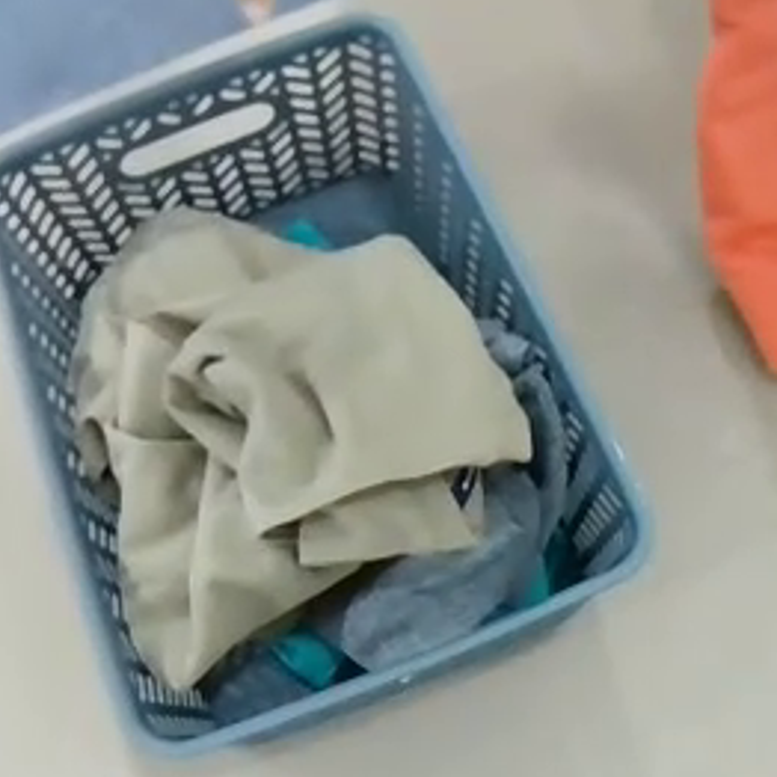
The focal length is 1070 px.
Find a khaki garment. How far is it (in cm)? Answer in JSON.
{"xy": [286, 401], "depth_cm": 40.2}
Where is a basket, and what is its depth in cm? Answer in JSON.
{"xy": [324, 114], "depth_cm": 55.1}
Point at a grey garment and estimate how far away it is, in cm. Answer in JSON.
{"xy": [419, 603], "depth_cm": 45.9}
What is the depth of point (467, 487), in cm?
42.4
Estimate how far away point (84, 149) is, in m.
0.501
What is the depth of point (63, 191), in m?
0.520
